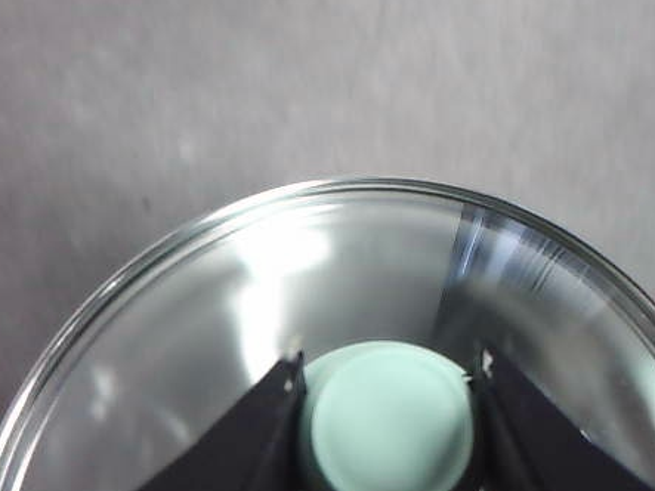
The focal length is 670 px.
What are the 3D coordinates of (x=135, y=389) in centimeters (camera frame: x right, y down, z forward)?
(-4.3, 3.2, 15.8)

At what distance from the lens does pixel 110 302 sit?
160 millimetres

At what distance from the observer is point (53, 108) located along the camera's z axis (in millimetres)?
379

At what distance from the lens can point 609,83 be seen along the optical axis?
1.330 ft

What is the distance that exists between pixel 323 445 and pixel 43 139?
0.320 m

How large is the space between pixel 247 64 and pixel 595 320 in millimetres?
296

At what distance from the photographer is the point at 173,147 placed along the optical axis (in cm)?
37.0

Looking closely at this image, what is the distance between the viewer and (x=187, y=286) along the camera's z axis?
0.545 feet

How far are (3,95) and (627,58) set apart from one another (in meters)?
0.374

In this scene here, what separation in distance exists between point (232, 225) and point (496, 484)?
9.4 cm

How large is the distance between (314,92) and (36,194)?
157 millimetres

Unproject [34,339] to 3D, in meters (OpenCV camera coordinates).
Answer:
(-0.130, 0.041, 0.318)

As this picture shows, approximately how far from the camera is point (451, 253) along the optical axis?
0.173 meters

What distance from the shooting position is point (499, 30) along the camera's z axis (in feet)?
1.390

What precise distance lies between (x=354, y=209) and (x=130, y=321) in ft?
0.197

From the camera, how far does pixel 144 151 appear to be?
36.8cm

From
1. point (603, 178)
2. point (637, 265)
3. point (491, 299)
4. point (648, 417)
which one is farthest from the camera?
point (603, 178)

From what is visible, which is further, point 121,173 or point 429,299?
point 121,173

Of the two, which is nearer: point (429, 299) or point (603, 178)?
point (429, 299)

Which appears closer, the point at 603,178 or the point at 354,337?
the point at 354,337

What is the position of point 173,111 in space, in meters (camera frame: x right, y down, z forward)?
(-0.085, -0.075, 0.381)

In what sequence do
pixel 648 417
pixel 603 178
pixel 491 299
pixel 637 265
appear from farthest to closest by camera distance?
pixel 603 178, pixel 637 265, pixel 491 299, pixel 648 417

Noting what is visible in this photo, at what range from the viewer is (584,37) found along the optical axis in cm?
42.3
